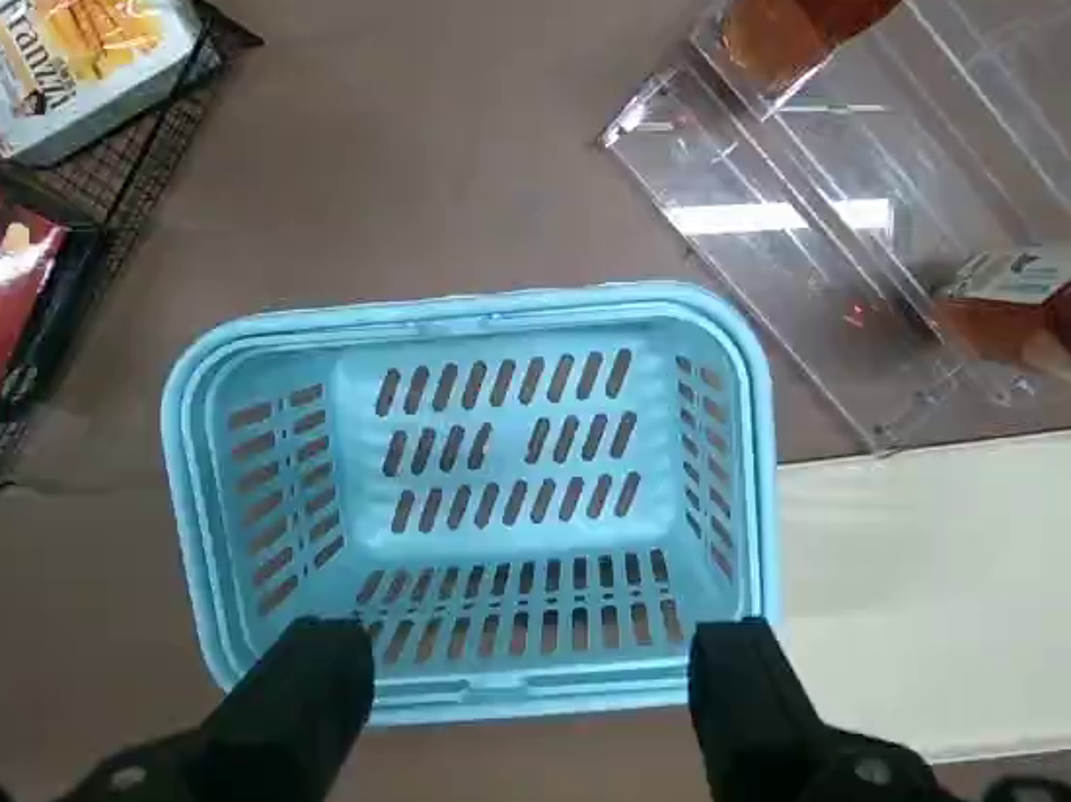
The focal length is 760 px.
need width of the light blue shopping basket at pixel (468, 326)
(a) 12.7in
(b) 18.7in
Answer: a
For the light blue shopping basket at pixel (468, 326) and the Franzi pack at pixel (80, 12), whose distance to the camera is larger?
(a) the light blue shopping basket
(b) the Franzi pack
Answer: b
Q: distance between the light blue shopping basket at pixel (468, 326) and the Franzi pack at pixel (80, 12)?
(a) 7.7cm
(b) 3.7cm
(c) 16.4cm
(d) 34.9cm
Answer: d
